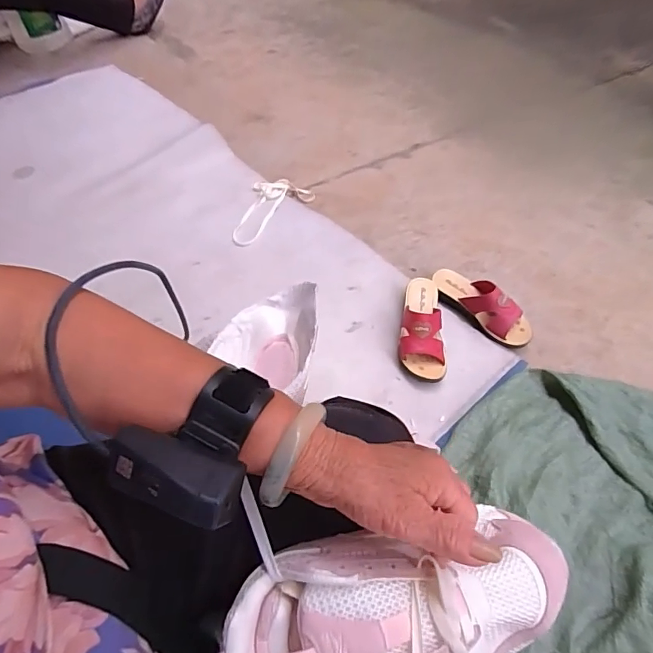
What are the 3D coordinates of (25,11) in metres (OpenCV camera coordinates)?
(-0.869, -0.911, 1.446)

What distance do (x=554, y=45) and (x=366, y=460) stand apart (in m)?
1.982

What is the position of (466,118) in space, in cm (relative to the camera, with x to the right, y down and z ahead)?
(41.4, -61.0, 140.3)

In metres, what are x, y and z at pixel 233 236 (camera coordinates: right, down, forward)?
(-0.213, -0.206, 1.101)

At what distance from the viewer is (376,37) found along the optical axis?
69.30 inches

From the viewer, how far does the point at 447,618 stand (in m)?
0.269

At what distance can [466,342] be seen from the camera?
3.022 ft

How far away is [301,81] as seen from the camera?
58.49 inches

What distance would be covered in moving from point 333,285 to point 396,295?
0.137 m

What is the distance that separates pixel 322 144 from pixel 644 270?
33.79 inches

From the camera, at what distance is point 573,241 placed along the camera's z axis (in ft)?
3.612

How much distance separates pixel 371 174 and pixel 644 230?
0.675 meters

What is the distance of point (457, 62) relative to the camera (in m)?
1.555

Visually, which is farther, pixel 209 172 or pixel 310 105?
pixel 310 105

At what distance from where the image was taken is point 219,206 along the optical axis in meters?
1.190

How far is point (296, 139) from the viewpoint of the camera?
133.6 cm

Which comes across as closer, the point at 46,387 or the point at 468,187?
the point at 46,387

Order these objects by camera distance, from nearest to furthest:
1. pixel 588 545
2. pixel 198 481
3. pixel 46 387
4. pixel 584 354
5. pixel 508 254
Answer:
pixel 198 481 < pixel 46 387 < pixel 588 545 < pixel 584 354 < pixel 508 254

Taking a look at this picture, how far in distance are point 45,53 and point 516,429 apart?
5.894 feet

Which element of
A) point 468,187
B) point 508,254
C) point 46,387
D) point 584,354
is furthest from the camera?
point 468,187

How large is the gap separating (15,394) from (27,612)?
4.69 inches

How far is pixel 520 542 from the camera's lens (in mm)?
308

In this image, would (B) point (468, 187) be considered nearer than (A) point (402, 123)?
Yes
